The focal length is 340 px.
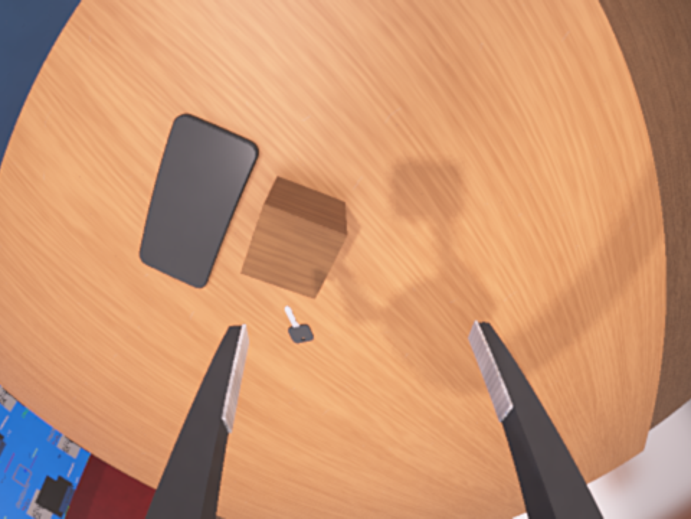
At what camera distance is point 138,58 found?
195mm

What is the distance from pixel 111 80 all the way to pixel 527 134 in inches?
13.16

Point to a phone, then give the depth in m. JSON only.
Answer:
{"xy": [195, 198], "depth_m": 0.251}

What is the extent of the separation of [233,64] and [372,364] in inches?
12.50

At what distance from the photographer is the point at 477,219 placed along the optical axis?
0.28 m

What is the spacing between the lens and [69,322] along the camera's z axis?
0.33 m

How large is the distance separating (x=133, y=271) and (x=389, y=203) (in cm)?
25.3

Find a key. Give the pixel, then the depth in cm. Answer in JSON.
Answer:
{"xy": [298, 329], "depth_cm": 33.2}

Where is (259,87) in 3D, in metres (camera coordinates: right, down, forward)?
(-0.059, -0.122, 0.217)

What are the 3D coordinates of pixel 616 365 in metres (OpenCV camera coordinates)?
(0.433, 0.165, 0.409)

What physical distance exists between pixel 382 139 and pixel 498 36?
0.12 m

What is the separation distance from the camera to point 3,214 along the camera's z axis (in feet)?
0.82

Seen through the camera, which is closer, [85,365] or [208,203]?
[208,203]

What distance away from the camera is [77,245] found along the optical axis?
27.7cm

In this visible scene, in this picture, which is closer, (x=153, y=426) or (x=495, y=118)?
(x=495, y=118)

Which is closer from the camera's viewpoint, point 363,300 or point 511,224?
point 511,224

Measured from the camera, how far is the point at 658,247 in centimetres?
29.6

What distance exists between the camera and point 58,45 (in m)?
0.17

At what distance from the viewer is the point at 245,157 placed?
23.6cm

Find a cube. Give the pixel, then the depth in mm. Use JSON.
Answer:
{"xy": [295, 238], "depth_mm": 218}
